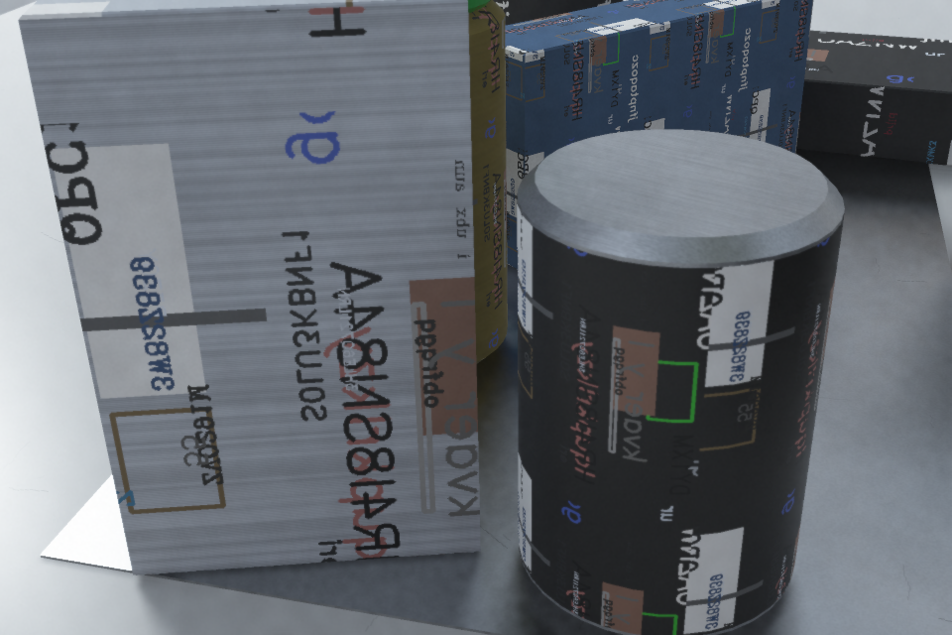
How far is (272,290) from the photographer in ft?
0.909

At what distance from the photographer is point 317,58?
25.2 centimetres

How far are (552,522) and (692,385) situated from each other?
57mm

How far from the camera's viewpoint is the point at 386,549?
31.7 cm

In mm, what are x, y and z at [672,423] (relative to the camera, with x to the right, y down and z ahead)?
(43, 23, 254)

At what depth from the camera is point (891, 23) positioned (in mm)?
806

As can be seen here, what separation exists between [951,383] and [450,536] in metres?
0.187

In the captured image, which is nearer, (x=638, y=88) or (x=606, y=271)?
(x=606, y=271)

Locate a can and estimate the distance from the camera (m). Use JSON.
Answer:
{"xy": [669, 374], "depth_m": 0.249}

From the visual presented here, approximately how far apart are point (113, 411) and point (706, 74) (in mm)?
300

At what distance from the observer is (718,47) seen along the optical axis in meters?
0.486

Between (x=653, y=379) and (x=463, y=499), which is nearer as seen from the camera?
(x=653, y=379)

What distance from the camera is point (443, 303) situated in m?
0.283

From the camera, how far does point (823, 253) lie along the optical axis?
0.815ft

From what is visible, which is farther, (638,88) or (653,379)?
(638,88)

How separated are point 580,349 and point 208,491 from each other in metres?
0.111

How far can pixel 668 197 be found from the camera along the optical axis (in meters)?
0.256

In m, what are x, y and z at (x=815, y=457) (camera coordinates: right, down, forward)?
(0.104, 0.043, 0.356)
